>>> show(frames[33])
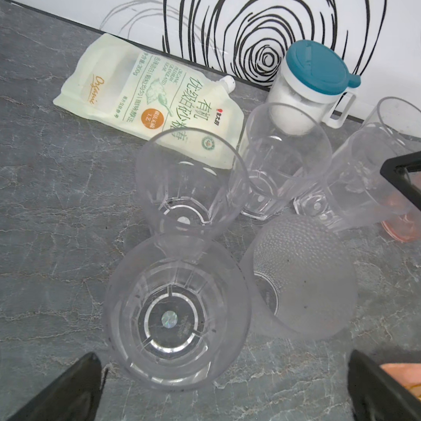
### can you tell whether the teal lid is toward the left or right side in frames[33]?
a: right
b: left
a

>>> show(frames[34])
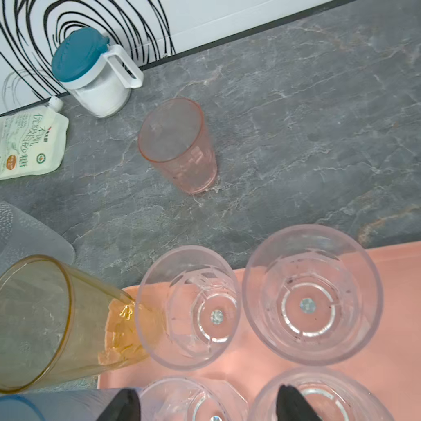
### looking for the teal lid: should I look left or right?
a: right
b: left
b

